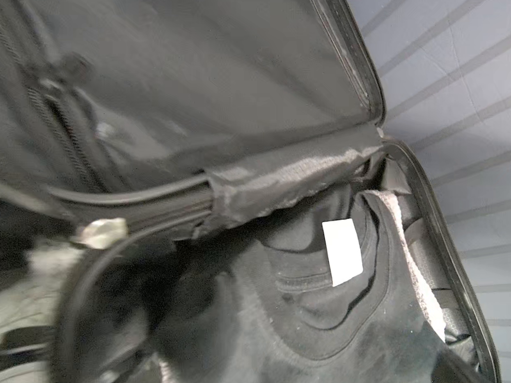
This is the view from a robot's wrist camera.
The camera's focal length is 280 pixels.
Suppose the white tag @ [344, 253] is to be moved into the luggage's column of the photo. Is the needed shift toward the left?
yes
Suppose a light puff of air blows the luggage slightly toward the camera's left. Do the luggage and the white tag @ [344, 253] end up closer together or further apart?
further apart
